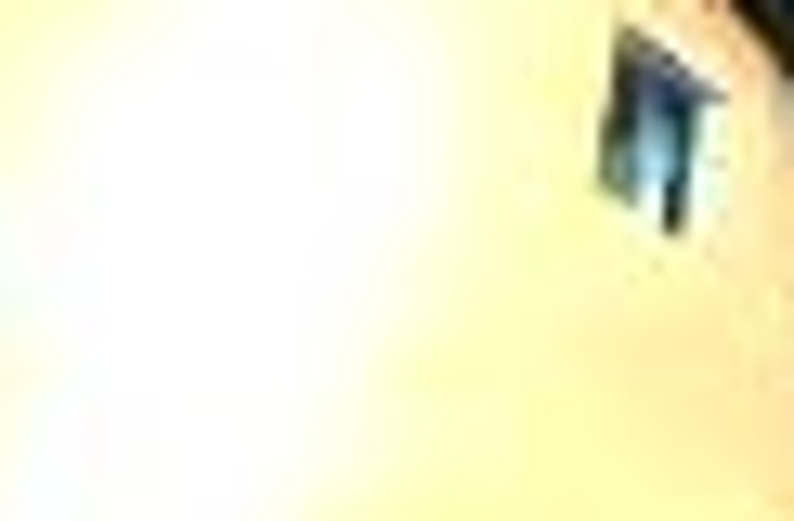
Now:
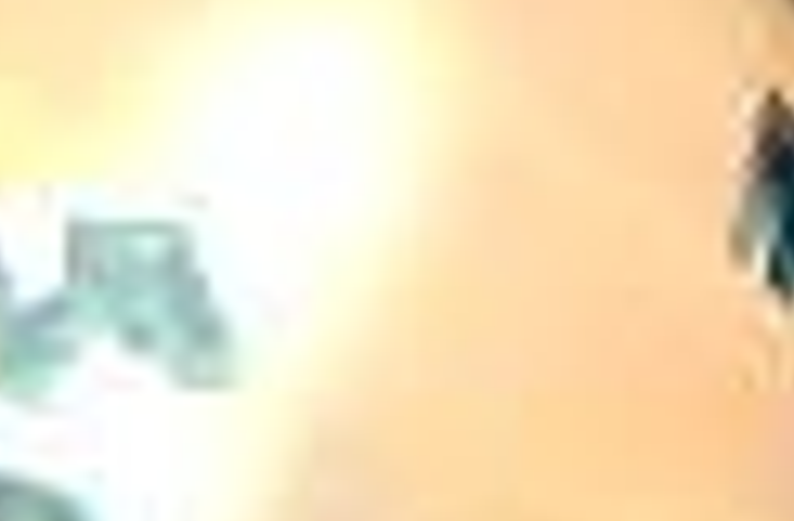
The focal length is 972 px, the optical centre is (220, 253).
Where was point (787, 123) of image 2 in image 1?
[654, 57]
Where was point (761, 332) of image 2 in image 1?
[651, 262]
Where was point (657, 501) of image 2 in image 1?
[545, 434]
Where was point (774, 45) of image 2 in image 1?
out of view
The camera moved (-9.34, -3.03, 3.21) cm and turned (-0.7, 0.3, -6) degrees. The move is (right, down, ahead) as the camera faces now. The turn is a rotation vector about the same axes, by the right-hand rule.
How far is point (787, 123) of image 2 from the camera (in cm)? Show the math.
In image 1: (654, 57)
Lens distortion: too large to triangulate
Depth ≈ 73.9 cm
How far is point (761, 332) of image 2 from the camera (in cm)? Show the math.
In image 1: (651, 262)
Lens distortion: too large to triangulate
Depth ≈ 70.5 cm
